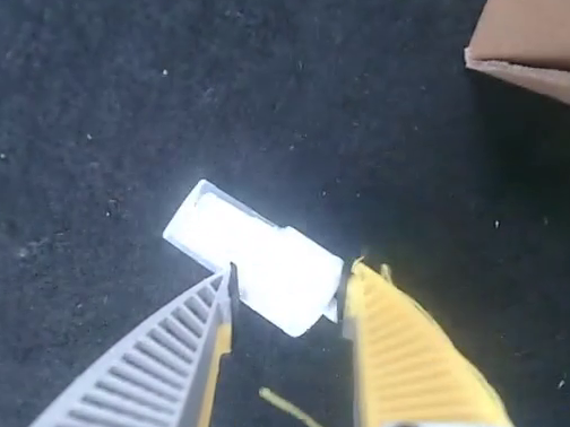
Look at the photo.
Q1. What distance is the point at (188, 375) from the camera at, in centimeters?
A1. Its depth is about 9 cm.

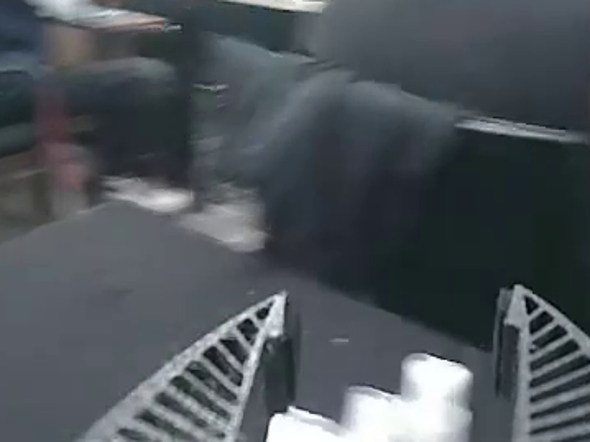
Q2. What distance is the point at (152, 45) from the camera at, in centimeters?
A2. Its depth is about 217 cm.

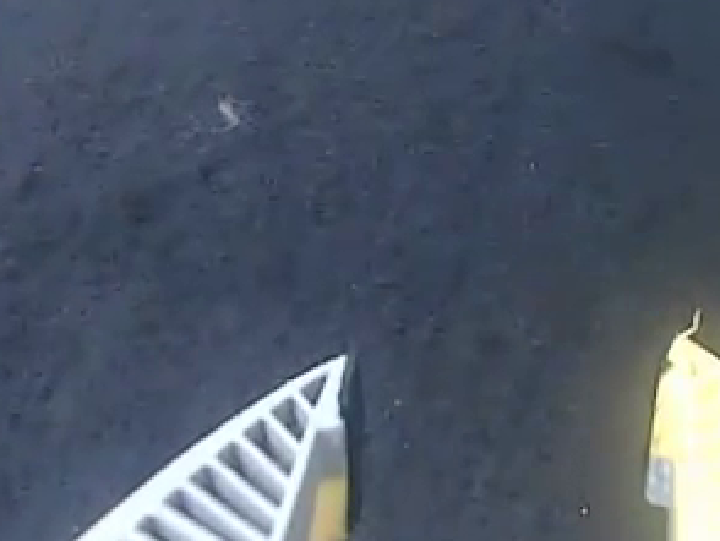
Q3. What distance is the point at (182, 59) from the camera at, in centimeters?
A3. Its depth is about 31 cm.

